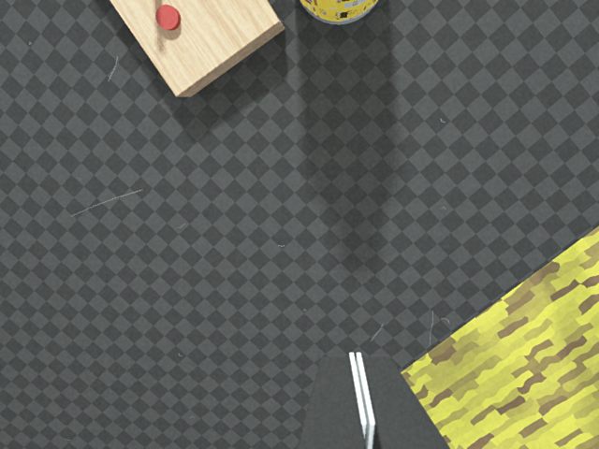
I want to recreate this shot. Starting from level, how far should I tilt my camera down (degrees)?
Roughly 73°.

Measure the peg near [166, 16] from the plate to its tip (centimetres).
Roughly 0.6 cm.

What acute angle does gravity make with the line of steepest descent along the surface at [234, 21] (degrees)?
Roughly 90°.

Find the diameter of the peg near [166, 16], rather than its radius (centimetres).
Roughly 1.5 cm.

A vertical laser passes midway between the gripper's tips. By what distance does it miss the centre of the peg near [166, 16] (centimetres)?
Roughly 15.8 cm.

